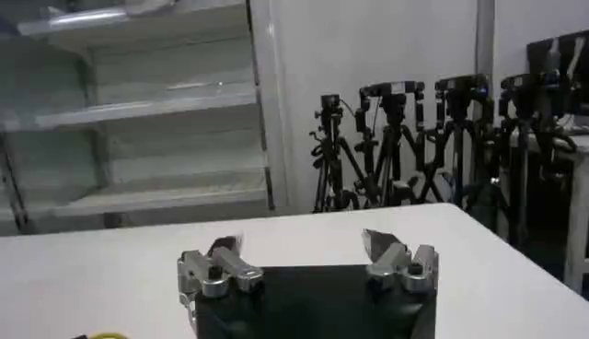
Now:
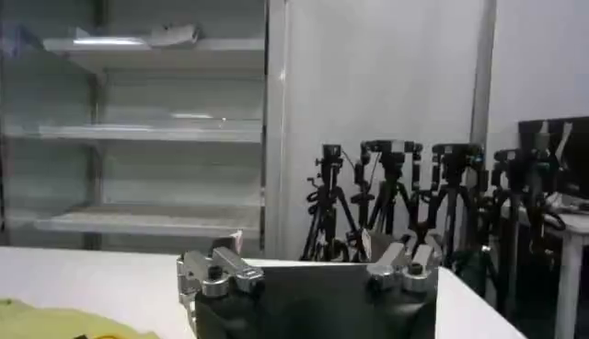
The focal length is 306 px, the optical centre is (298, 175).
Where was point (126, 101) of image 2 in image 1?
[116, 79]
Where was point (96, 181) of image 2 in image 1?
[104, 164]
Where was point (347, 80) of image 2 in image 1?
[339, 24]
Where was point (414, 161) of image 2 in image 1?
[417, 101]
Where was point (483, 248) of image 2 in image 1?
[492, 180]
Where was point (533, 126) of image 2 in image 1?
[542, 47]
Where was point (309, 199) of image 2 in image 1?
[314, 153]
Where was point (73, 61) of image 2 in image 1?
[53, 43]
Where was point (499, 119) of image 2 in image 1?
[505, 44]
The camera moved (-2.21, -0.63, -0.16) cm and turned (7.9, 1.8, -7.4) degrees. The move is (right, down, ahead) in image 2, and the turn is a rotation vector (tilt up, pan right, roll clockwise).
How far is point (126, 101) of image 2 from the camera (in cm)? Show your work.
Same point in image 1: (116, 79)
Lens distortion: small
With the camera's turn undone = (116, 79) rotated by (-7.9, -1.8, 7.4) degrees = (121, 100)
Shift in x = 121 - 126 = -5 px, too small to triangulate
Estimated depth ≈ 154.3 cm
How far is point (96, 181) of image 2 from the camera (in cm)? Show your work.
Same point in image 1: (104, 164)
Lens distortion: small
With the camera's turn undone = (104, 164) rotated by (-7.9, -1.8, 7.4) degrees = (91, 180)
Shift in x = 91 - 96 = -5 px, too small to triangulate
Estimated depth ≈ 152.0 cm
